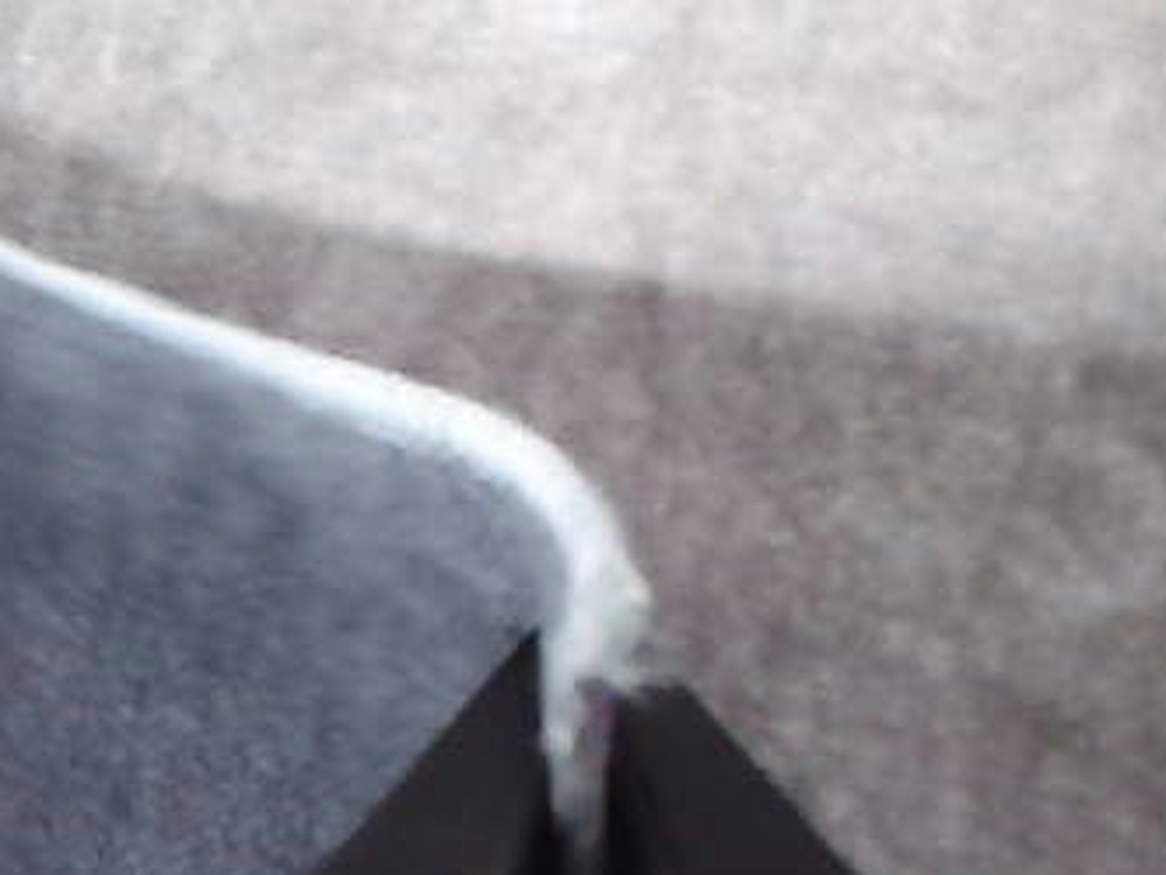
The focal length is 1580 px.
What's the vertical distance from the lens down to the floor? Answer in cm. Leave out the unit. 12.5
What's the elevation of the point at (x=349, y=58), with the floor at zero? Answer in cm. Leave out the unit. 0.0
